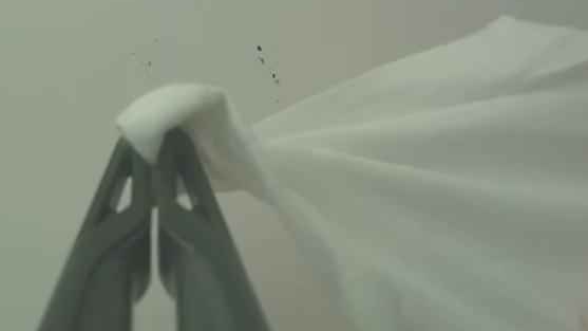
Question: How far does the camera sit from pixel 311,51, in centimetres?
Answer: 43.4 centimetres.

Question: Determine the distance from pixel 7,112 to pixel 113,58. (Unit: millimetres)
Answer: My estimate is 92 millimetres.

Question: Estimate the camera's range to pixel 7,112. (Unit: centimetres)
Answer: The depth is 36.3 centimetres.

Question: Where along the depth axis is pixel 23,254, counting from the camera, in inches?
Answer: I'd say 14.7 inches.

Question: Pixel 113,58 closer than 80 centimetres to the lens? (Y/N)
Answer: Y

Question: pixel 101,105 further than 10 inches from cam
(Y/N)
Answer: Y

